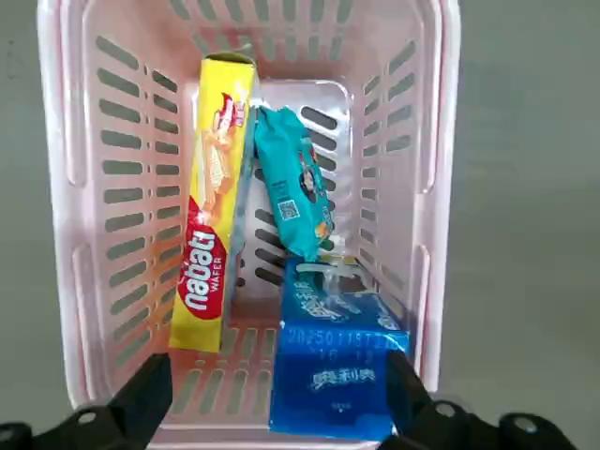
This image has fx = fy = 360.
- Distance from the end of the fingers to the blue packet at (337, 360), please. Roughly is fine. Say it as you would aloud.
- three centimetres
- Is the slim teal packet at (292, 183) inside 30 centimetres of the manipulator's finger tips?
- yes
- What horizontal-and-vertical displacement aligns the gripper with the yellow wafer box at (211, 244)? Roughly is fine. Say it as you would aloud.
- left five centimetres, up three centimetres
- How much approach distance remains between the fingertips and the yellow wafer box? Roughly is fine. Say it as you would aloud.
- nine centimetres
